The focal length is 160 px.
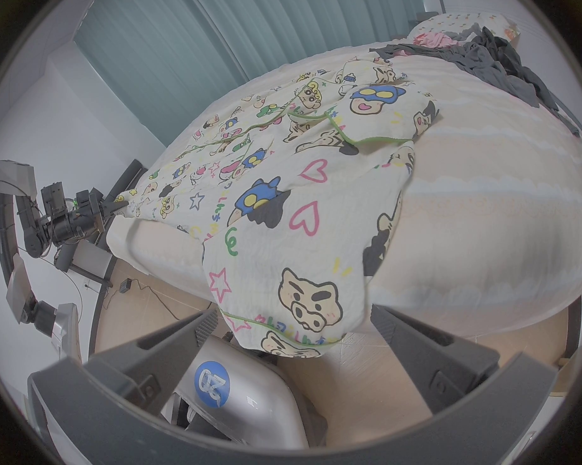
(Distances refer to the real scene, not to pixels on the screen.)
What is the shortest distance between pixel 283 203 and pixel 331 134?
75 millimetres

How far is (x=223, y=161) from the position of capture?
21.4 centimetres

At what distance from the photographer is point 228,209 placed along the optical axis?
0.150m

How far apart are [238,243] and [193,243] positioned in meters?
0.081

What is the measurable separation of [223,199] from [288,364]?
513 millimetres

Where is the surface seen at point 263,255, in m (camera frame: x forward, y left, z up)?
(0.114, 0.019, -0.017)

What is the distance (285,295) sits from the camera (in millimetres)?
107

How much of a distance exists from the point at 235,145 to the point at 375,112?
21.0 centimetres

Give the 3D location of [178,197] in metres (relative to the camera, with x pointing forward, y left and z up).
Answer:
(0.226, 0.180, 0.055)

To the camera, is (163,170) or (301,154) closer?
(301,154)

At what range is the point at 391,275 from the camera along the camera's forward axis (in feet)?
0.275

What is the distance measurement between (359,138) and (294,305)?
13.1 cm

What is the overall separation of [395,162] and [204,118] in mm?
948

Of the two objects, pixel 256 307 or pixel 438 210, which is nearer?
pixel 438 210

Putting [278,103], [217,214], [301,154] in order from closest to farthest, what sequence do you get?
[301,154] < [217,214] < [278,103]

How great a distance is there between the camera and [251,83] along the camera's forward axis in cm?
79.3

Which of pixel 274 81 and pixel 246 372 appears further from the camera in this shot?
pixel 274 81

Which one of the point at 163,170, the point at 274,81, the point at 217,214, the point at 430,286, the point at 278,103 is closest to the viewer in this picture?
the point at 430,286

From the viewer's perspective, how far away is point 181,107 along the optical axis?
1367mm

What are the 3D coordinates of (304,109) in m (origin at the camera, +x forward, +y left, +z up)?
(0.208, -0.021, 0.184)

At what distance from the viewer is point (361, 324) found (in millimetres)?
95

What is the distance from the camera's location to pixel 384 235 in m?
0.090

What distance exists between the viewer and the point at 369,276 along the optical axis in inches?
3.51
